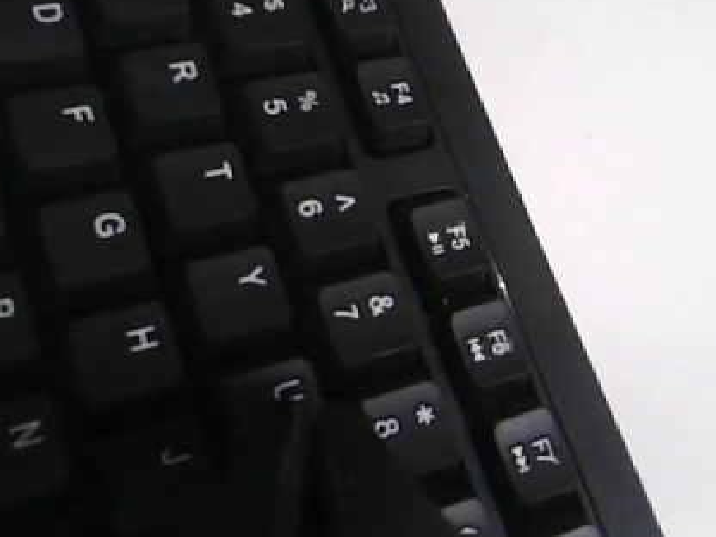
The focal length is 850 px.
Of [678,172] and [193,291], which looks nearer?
[193,291]

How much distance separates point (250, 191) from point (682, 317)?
103 millimetres

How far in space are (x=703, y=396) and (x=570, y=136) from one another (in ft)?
0.20

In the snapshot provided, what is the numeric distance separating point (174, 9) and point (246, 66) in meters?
0.01

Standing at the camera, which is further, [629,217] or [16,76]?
[629,217]

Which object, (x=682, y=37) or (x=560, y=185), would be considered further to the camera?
(x=682, y=37)

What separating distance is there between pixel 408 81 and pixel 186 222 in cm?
5.0

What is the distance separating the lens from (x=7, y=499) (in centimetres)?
11.2

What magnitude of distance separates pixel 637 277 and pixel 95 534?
0.12m

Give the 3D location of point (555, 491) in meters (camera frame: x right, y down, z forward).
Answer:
(0.031, 0.035, 0.138)

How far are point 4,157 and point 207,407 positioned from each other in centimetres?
5.0

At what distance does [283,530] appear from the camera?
8.0cm

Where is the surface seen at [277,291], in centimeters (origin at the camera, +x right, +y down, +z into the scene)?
(-1.3, 0.4, 13.4)

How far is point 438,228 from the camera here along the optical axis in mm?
146

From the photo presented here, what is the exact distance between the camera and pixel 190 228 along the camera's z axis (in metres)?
0.13

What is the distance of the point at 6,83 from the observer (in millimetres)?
132

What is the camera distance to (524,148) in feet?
0.62

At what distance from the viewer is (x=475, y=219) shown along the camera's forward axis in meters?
0.15

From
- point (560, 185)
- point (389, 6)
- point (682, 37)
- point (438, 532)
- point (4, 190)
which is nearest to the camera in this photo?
point (438, 532)

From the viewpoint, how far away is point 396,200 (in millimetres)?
149

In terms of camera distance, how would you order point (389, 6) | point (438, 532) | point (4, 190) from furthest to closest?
point (389, 6) > point (4, 190) > point (438, 532)

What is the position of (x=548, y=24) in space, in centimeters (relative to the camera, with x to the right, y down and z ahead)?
(4.4, -5.7, 20.3)

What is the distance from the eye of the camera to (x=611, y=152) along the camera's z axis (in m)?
0.20
